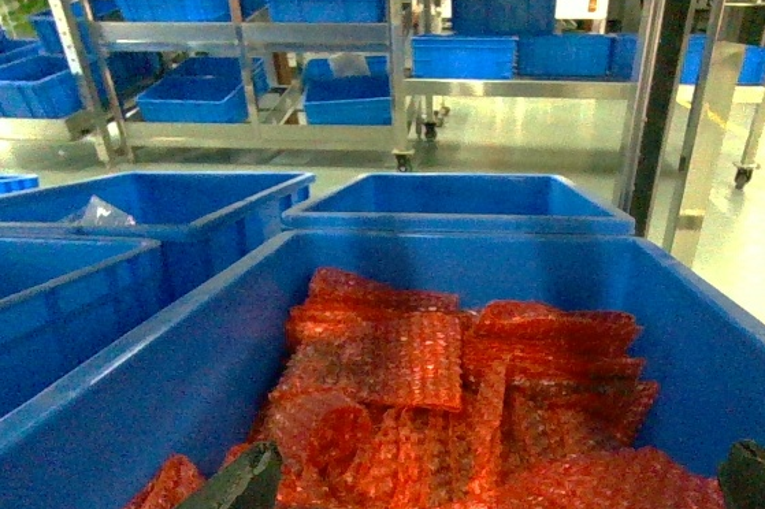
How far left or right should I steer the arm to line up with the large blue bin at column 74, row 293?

Left: 0.291 metres.

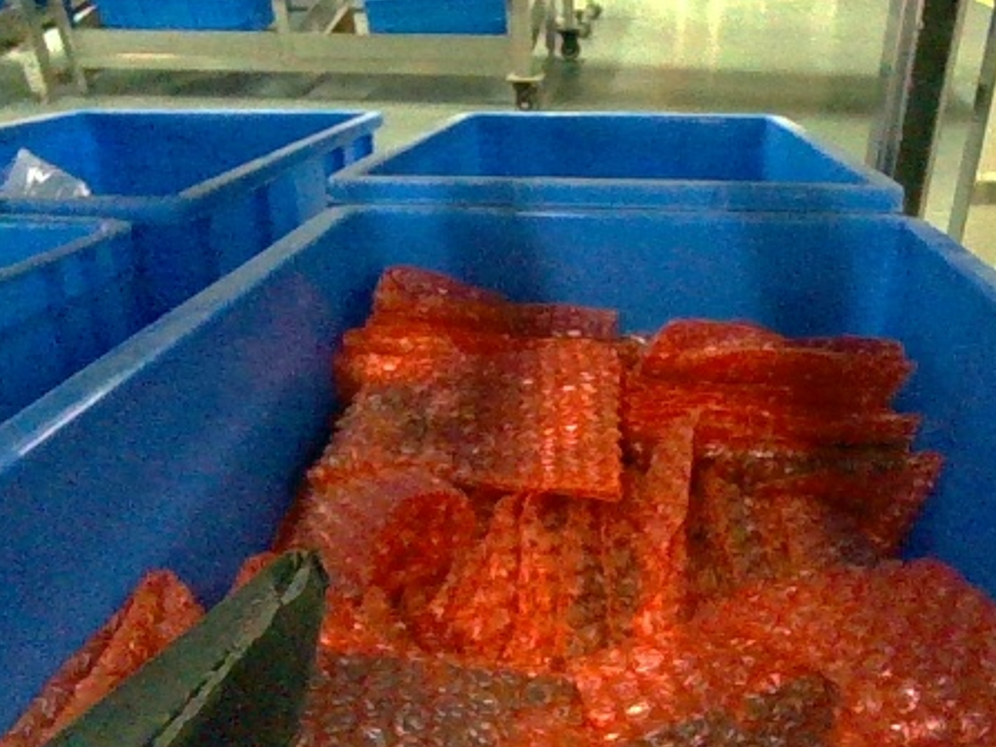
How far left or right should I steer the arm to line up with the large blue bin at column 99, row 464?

Left: 0.163 metres.

